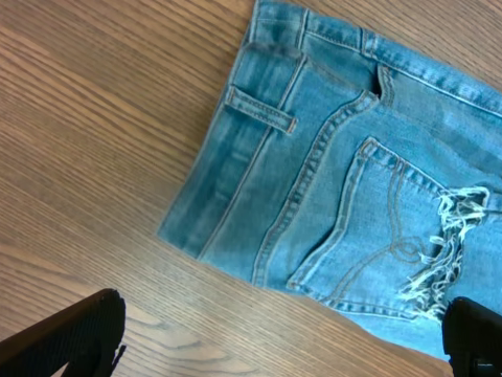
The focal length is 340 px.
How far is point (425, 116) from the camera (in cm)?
27.5
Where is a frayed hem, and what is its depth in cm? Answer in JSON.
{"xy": [442, 251], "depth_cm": 29.5}
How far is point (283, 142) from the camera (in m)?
0.275
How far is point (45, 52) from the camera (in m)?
0.267
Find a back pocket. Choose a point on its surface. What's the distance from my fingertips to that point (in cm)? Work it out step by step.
Where the fingertips would meet: at (283, 309), depth ~ 9.5 cm
Back pocket: at (370, 241), depth ~ 28.5 cm
Ahead = object depth - fingertip depth = 28.5 - 9.5 = 19.0 cm
Right of the fingertips ~ 7.1 cm
Down from the fingertips ~ 1.0 cm
Total distance = sqrt(ahead**2 + right**2 + down**2) = sqrt(19.0**2 + 7.1**2 + 1.0**2) = 20.3 cm
